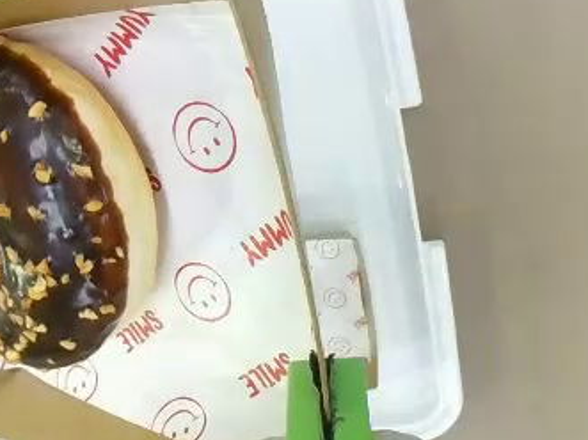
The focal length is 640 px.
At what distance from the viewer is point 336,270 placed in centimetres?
47.5

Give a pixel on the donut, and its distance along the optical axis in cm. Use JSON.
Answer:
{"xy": [25, 204], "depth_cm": 13.1}

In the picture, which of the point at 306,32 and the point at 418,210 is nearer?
the point at 306,32

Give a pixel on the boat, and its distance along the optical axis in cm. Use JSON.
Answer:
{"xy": [238, 311], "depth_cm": 16.3}

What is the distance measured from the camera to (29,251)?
0.444ft

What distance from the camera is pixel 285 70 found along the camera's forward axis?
1.407 feet

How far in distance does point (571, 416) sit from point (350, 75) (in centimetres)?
34.8

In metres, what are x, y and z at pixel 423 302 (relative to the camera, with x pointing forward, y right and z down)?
(0.469, 0.096, 0.061)

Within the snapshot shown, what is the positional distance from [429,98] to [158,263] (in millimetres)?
310

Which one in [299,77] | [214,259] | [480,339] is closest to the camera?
[214,259]

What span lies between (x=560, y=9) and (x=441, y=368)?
0.277 m

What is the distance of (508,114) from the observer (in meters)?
0.425

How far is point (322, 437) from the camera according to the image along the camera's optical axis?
0.122m

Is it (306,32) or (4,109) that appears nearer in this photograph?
(4,109)

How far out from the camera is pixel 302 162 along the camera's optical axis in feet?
1.486

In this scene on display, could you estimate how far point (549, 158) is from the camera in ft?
1.418

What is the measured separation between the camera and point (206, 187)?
152 millimetres

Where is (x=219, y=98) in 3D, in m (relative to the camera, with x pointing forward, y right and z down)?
(0.143, -0.017, -0.027)

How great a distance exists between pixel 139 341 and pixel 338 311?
32.8 centimetres
